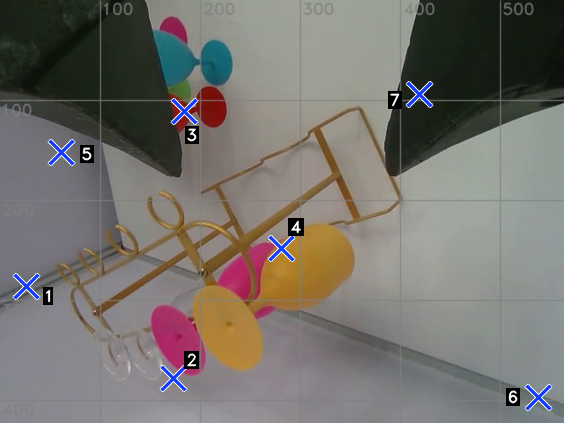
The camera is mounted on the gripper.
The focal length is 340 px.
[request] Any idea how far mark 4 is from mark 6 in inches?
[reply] 18.7 inches
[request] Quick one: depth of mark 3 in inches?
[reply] 22.0 inches
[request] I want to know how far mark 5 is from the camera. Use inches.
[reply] 33.3 inches
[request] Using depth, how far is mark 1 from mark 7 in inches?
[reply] 39.1 inches
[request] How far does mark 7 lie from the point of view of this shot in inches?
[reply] 4.4 inches
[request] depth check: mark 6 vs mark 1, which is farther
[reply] mark 1
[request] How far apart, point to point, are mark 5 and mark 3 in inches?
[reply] 19.0 inches
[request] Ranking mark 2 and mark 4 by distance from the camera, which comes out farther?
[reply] mark 2
